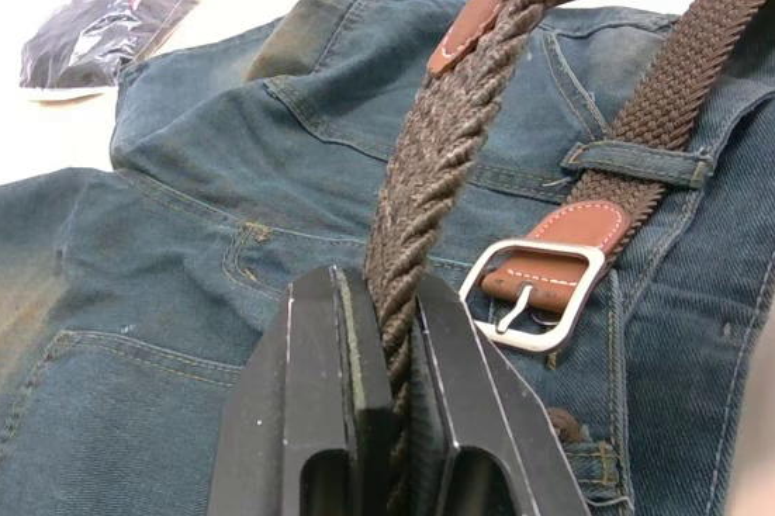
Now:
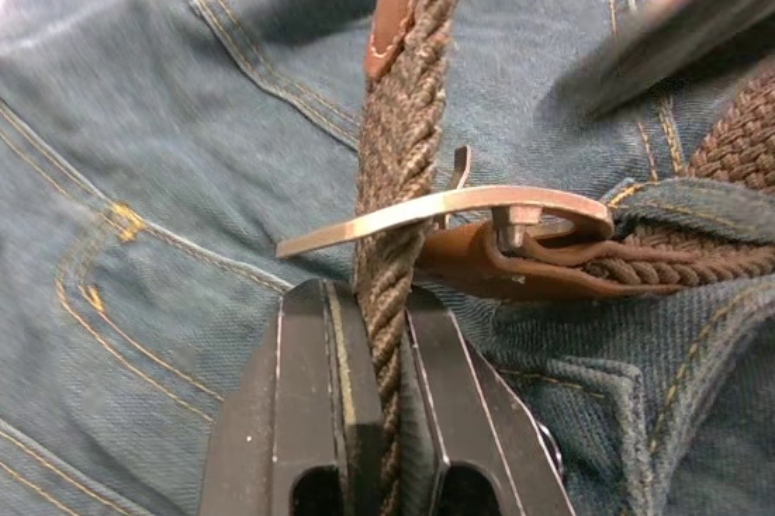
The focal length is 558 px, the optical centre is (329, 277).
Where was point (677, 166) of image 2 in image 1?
[603, 130]
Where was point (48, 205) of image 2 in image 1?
[199, 231]
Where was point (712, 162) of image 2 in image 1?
[624, 126]
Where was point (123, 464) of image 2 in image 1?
hidden
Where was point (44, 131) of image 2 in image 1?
[182, 187]
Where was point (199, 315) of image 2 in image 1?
hidden
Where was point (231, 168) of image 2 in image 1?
[319, 189]
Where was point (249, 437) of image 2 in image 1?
on the gripper
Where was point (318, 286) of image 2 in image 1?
on the gripper
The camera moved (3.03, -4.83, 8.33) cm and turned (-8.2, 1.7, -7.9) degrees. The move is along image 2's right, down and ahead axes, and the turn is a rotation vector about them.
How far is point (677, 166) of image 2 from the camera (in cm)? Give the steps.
Same point in image 1: (603, 130)
Lens distortion: small
With the camera's turn undone = (603, 130) rotated by (8.2, -1.7, 7.9) degrees = (618, 84)
Parallax in y = 84 − 166 = -82 px
Pixels from centre = 84 − 277 = -193 px
Depth = (focal length × move down − pixels from centre × move ahead) ÷ parallax = (558 × (-4.83) − (-193) × 8.33) ÷ (-82) = (-2695.14 − (-1607.69)) ÷ (-82) = -1087.45 ÷ (-82) = 13.3 cm
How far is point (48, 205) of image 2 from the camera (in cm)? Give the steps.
Same point in image 1: (199, 231)
Lens distortion: small
With the camera's turn undone = (199, 231) rotated by (8.2, -1.7, 7.9) degrees = (191, 129)
Parallax in x = 191 − 48 = 143 px
Pixels from centre = 191 − 329 = -138 px
Depth = (focal length × move right − pixels from centre × move ahead) ÷ parallax = (558 × 3.03 − (-138) × 8.33) ÷ 143 = (1690.74 − (-1149.54)) ÷ 143 = 2840.28 ÷ 143 = 19.9 cm
